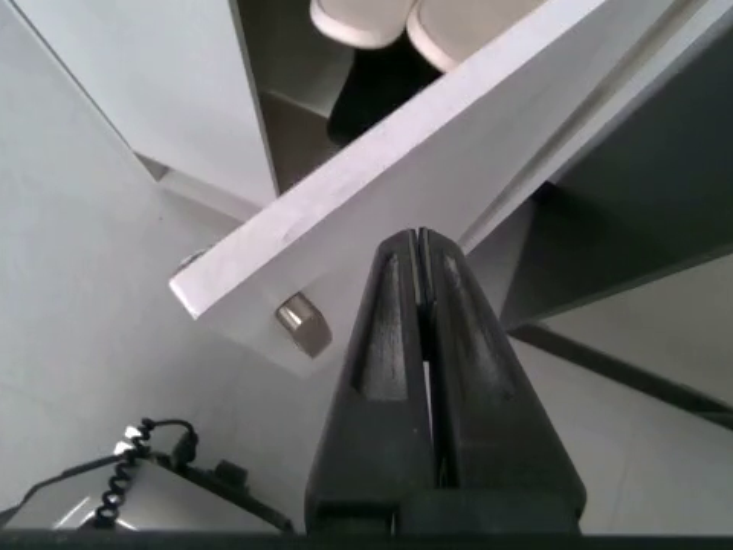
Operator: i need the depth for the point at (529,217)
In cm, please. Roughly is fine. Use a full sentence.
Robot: The distance between the lens and the point at (529,217) is 104 cm.
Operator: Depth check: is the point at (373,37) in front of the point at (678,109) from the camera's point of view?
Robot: yes
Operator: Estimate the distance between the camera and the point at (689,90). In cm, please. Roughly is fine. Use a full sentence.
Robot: The distance from the camera to the point at (689,90) is 57 cm.
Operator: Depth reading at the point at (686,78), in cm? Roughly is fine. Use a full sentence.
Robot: The z-distance from the camera to the point at (686,78) is 59 cm.
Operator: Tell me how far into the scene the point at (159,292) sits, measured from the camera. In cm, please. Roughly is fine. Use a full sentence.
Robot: From the lens, the point at (159,292) is about 98 cm away.
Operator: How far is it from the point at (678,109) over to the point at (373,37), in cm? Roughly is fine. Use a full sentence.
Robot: distance from the point at (678,109) to the point at (373,37) is roughly 43 cm
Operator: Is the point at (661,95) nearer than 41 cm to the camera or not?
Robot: no
